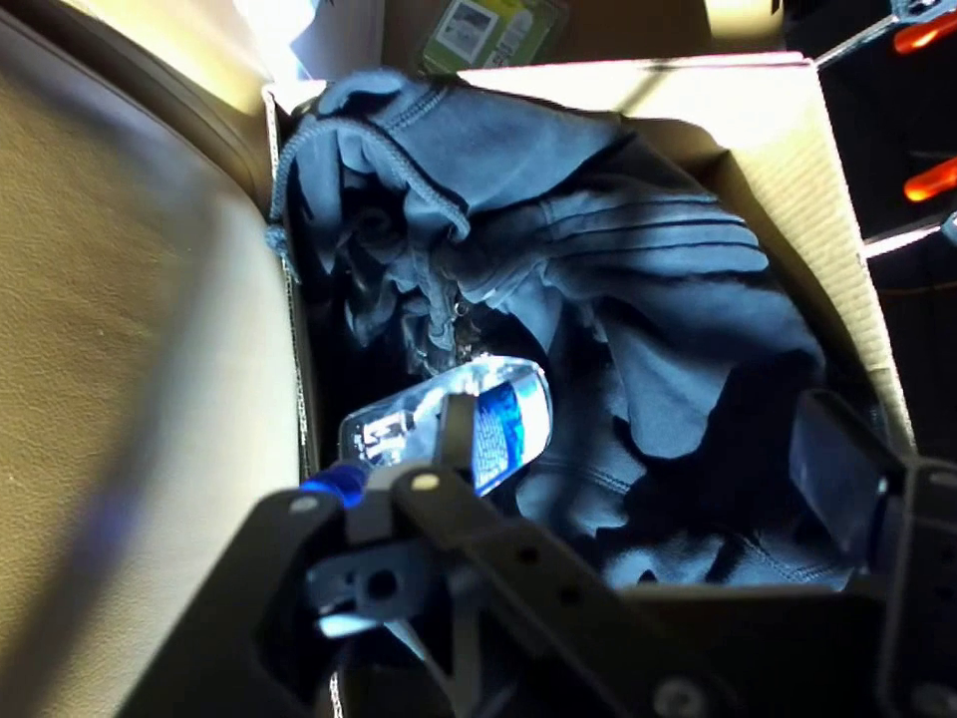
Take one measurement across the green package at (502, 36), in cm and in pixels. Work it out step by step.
Actual span ≈ 10.6 cm
Edge pixels: (430, 36), (553, 36)
Apparent span = 553 - 430 = 123 px
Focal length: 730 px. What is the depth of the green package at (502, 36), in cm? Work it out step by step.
Depth = focal length × actual span / apparent span = 730 × 10.6 / 123 = 62.9 cm
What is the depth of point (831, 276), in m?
0.441
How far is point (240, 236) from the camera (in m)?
0.372
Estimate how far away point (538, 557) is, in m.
0.094
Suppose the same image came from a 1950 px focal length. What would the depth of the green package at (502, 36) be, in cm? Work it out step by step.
Depth = focal length × actual span / apparent span = 1950 × 10.6 / 123 = 168.0 cm
